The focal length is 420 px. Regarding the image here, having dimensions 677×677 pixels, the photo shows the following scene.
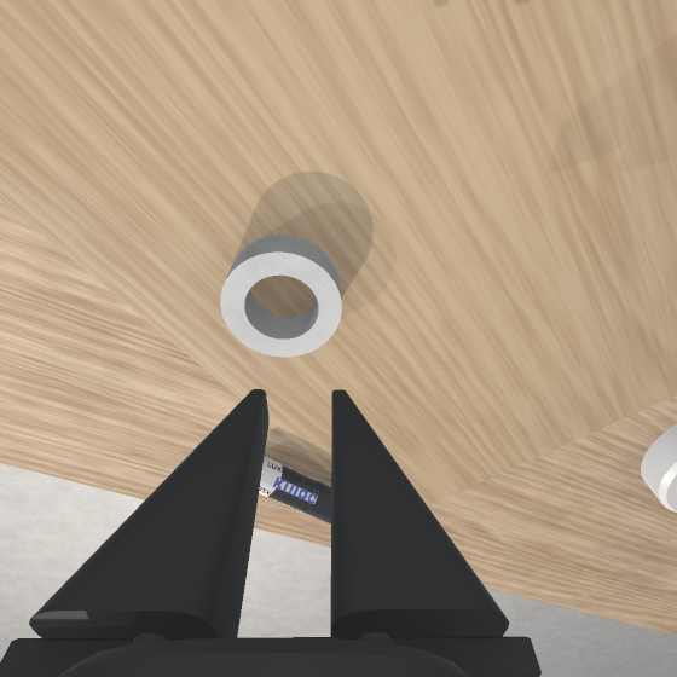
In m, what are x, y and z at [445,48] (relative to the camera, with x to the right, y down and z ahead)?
(0.038, -0.102, 0.146)

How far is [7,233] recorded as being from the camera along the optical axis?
0.178 m

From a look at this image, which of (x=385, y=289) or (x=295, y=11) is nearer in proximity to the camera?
(x=295, y=11)

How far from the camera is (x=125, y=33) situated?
14.0 cm

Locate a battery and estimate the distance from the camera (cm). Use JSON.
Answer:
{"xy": [295, 490], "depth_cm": 25.5}

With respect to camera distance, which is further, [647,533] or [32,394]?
[647,533]

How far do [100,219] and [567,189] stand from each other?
19.7cm

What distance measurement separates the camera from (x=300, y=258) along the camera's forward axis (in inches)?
6.60

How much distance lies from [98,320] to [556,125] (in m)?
0.219

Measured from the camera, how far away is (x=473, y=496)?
29.4 centimetres

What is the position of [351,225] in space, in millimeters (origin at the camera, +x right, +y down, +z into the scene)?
(5, -49, 180)

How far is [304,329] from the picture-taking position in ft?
0.628

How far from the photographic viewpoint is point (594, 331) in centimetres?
21.7

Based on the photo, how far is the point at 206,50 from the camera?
14.4 cm

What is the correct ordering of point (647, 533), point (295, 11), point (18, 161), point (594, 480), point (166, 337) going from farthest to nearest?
point (647, 533), point (594, 480), point (166, 337), point (18, 161), point (295, 11)

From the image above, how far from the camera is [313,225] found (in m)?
0.180

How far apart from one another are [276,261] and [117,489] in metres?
0.208

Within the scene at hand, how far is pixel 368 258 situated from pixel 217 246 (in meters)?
0.067
